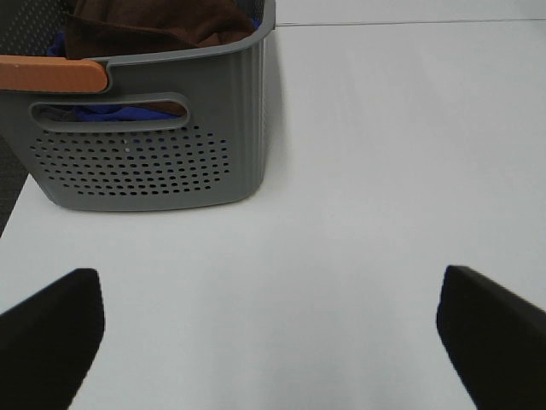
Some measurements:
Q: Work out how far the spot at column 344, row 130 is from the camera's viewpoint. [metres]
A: Estimated at 0.519 m.
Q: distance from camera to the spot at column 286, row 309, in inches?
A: Somewhere near 14.5 in.
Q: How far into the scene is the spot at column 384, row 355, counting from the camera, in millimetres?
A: About 343 mm.
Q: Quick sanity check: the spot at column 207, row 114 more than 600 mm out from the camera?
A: No
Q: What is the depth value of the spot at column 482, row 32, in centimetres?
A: Somewhere near 65.5 cm.
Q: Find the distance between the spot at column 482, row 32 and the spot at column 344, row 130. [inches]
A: The distance is about 12.6 in.
